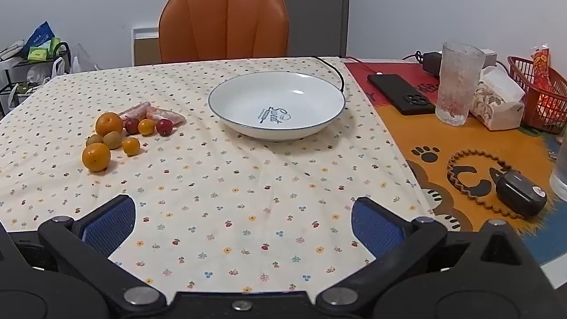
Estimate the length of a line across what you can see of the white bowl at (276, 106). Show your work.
True size ≈ 20.1 cm
Edge pixels: (209, 106), (343, 106)
Apparent size = 343 - 209 = 134 px
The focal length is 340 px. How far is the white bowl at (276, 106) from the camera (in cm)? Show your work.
Distance = focal length * true size / apparent size = 340 * 20.1 / 134 = 51.0 cm
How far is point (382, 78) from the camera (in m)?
0.645
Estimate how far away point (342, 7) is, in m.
2.065
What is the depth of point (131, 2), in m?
2.009
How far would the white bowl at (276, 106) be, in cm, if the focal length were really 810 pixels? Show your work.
Distance = focal length * true size / apparent size = 810 * 20.1 / 134 = 121.5 cm
